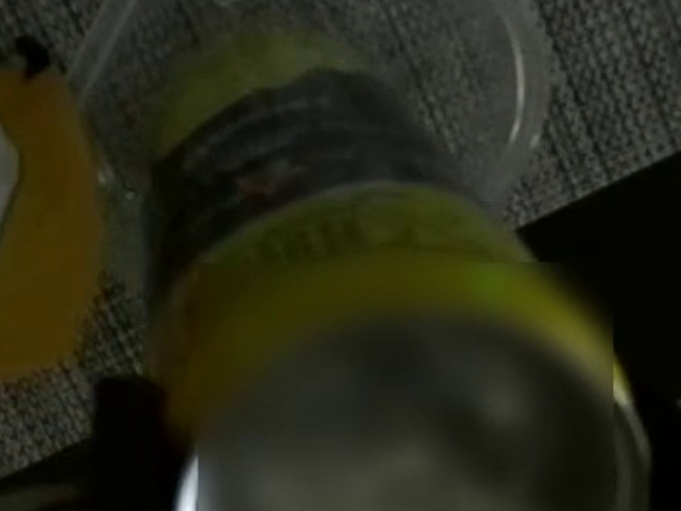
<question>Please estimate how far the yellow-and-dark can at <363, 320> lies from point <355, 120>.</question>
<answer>Roughly 5.2 centimetres</answer>
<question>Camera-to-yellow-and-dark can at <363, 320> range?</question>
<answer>Roughly 14.0 centimetres</answer>
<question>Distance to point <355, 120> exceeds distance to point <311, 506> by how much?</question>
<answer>Roughly 4.2 centimetres</answer>
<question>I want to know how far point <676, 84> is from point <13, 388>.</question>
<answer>Roughly 16.6 centimetres</answer>
